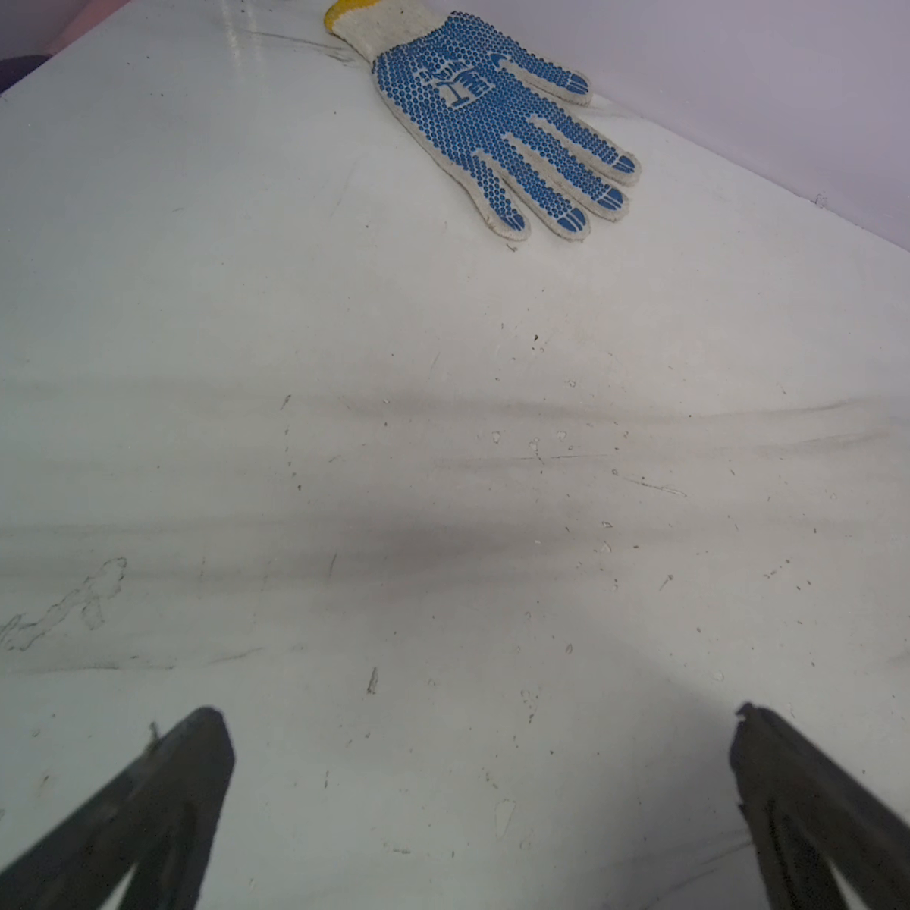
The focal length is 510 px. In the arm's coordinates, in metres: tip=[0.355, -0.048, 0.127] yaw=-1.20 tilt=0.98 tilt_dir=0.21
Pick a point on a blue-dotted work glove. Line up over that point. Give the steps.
Blue-dotted work glove: pixel (459, 77)
Going straight down, the gripper lands at: (421, 740)
Gap right in the image: about -0.001 m
Gap up in the image: about 0.364 m
Image right, in the arm's axes = (cos(yaw), sin(yaw)) = (cos(-1.20), sin(-1.20)) = (0.362, -0.932)
Image up, in the arm's axes = (-sin(yaw), cos(yaw)) = (0.932, 0.362)
Move = gap right * image right + gap up * image up = -0.001 * (0.362, -0.932) + 0.364 * (0.932, 0.362) = (0.339, 0.133) m
Goal = tip + move = (0.355, -0.048) + (0.339, 0.133) = (0.694, 0.085) m
Length of the move = sqrt(0.339^2 + 0.133^2) = 0.364 m
Lined up already (within 0.02 m)? 0.364 >= 0.02, so no
